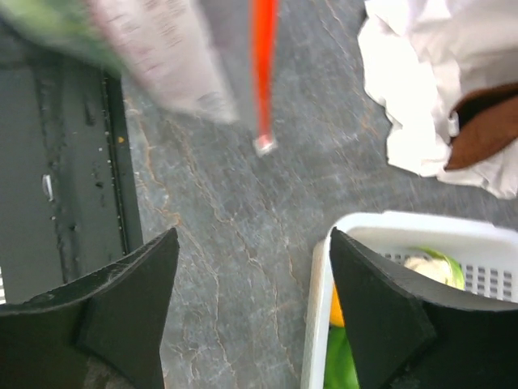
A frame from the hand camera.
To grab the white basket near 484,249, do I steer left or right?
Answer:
right
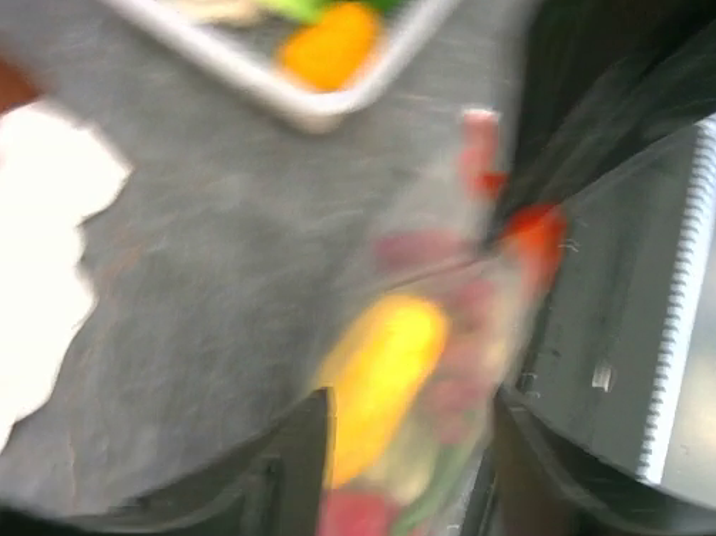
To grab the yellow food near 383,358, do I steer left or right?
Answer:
left
